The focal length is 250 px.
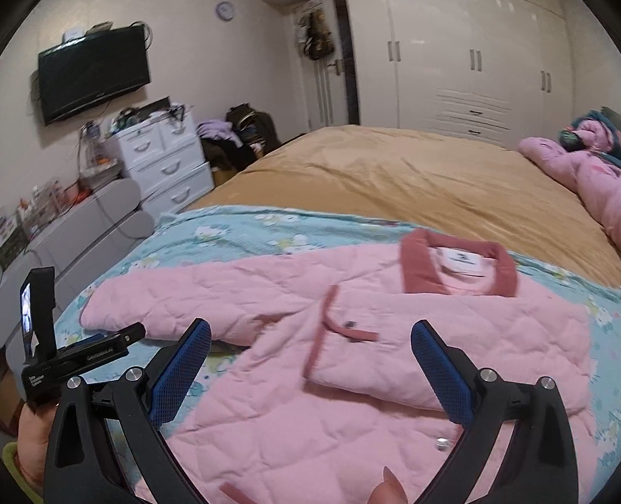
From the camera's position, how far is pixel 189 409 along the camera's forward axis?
0.808 feet

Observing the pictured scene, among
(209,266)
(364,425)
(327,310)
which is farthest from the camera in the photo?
(209,266)

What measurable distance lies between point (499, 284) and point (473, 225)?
23.6 cm

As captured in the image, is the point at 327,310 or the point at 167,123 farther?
the point at 167,123

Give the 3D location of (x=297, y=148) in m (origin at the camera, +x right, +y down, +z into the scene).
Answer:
(-0.061, -0.491, 1.100)

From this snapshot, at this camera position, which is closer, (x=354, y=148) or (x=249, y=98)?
(x=354, y=148)

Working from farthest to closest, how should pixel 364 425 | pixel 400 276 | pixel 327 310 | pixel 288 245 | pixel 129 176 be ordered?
pixel 129 176
pixel 288 245
pixel 400 276
pixel 327 310
pixel 364 425

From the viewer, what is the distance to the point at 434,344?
87 millimetres

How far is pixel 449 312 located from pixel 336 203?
1.416 ft

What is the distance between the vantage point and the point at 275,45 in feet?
7.118

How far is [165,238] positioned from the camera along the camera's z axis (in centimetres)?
59.1

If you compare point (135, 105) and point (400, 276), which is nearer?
point (400, 276)

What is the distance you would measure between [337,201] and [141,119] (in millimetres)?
1279

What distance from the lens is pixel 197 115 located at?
5.412 feet

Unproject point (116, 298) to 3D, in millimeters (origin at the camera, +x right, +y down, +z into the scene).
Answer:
(-395, 94, 384)

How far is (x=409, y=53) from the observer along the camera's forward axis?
1599 millimetres

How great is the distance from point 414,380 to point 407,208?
46.2 centimetres

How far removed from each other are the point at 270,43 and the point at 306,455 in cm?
327.7

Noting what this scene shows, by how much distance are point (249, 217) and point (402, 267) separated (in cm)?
40.1

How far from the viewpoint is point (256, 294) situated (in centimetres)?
35.8

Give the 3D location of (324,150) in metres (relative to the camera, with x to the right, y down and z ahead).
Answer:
(0.061, -0.450, 1.040)

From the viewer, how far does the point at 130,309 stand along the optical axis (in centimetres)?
35.0

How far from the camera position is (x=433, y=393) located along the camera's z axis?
0.658ft
